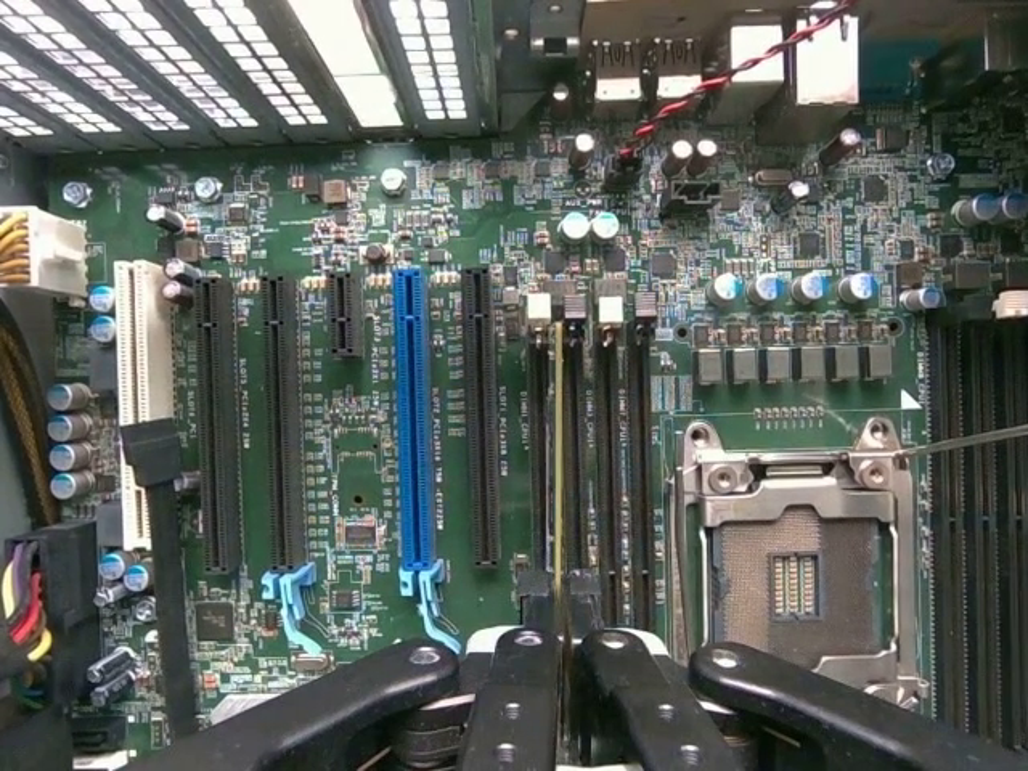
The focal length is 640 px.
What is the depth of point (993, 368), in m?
0.19
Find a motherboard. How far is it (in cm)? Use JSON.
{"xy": [447, 368], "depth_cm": 19.8}
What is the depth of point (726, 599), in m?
0.20
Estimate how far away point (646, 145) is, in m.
0.18
